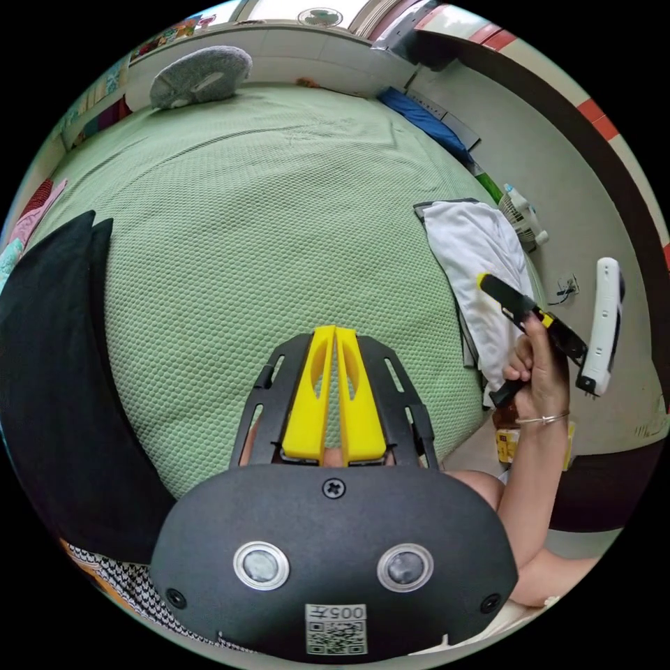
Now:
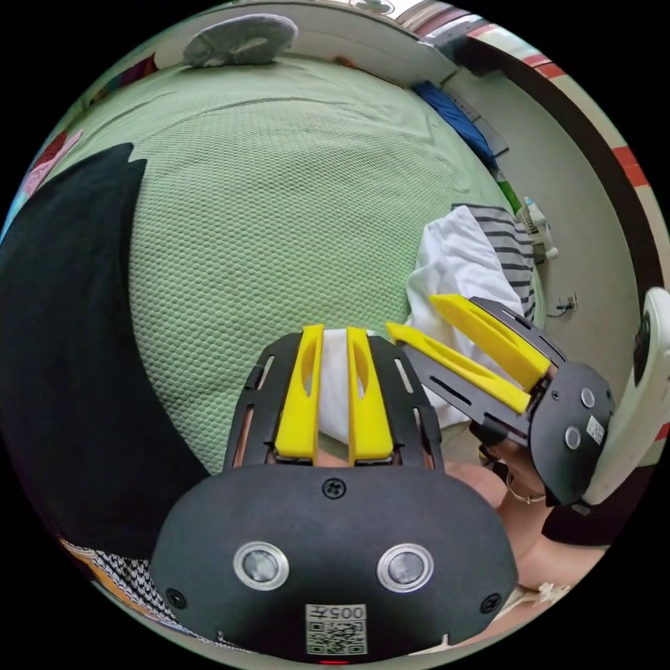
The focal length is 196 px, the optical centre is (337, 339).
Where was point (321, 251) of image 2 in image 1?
[261, 281]
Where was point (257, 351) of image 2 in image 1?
[207, 383]
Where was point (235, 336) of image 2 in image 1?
[187, 371]
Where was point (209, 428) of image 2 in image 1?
[174, 453]
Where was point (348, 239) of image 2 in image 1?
[290, 264]
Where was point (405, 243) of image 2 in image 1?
[355, 257]
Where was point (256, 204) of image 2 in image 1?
[201, 248]
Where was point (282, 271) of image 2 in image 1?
[224, 306]
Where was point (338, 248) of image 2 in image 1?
[279, 275]
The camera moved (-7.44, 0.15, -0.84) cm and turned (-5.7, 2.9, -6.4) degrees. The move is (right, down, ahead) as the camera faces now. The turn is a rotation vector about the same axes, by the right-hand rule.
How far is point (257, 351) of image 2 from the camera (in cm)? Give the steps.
Same point in image 1: (207, 383)
Lens distortion: too large to triangulate
Estimated depth ~ 18.4 cm
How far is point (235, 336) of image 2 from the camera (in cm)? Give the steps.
Same point in image 1: (187, 371)
Lens distortion: too large to triangulate
Estimated depth ~ 17.5 cm
